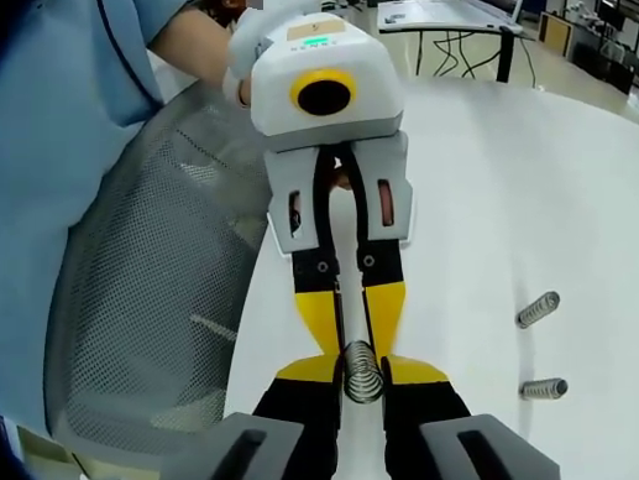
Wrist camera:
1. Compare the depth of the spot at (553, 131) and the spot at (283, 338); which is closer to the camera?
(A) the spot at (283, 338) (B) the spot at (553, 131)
(A)
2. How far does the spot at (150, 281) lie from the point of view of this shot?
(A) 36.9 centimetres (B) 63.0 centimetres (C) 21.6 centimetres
(C)
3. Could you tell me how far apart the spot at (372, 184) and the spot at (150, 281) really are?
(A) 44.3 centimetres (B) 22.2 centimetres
(B)
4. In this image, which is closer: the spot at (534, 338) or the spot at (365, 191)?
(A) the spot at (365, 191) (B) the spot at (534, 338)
(A)
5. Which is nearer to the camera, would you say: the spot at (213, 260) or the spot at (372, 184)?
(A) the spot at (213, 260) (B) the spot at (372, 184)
(B)
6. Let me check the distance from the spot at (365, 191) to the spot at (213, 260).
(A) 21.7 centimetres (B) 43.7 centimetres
(A)
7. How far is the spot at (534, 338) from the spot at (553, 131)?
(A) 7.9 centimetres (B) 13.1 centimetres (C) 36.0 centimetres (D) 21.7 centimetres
(C)
